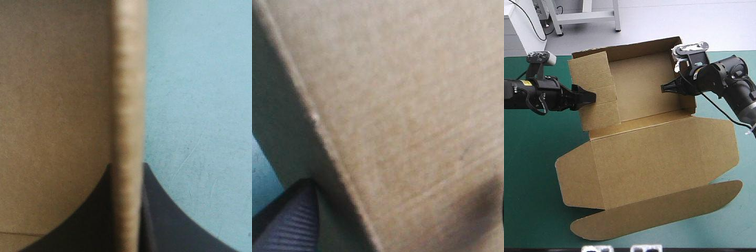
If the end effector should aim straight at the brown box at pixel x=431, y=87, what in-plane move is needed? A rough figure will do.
5 millimetres to the right and 43 millimetres up
